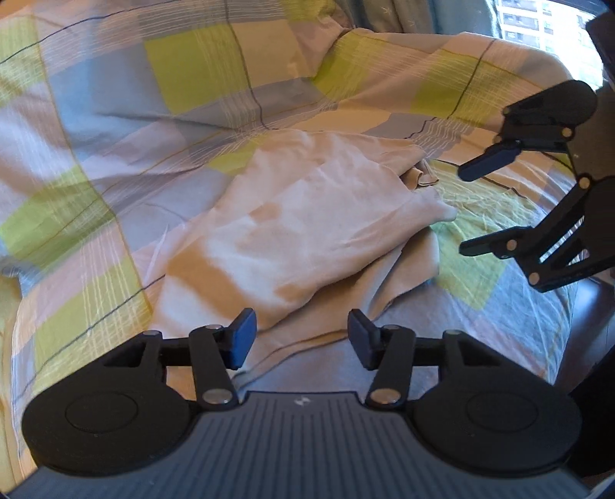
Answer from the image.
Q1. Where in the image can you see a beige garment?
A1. (307, 227)

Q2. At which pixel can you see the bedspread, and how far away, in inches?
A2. (115, 115), 12.6 inches

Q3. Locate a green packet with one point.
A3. green packet not found

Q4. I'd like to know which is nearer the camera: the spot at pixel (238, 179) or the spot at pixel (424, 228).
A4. spot at pixel (424, 228)

